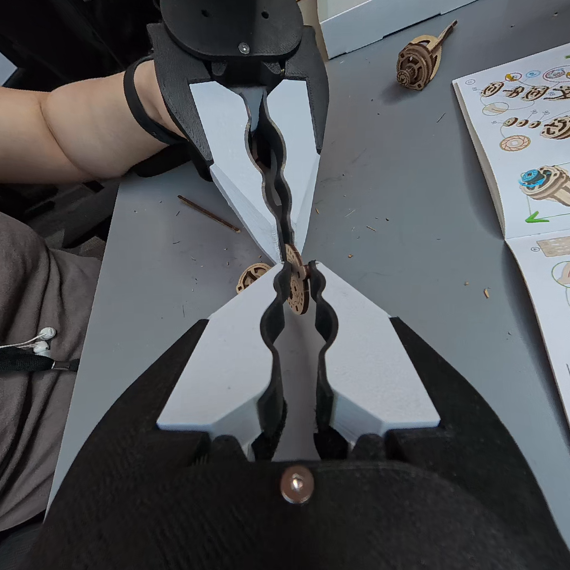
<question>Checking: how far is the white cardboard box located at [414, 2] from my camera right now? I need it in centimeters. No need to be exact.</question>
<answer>26 centimetres</answer>
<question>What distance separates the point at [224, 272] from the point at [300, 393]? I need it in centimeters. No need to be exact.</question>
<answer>12 centimetres</answer>
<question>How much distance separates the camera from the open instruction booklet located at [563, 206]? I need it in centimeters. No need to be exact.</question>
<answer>14 centimetres</answer>
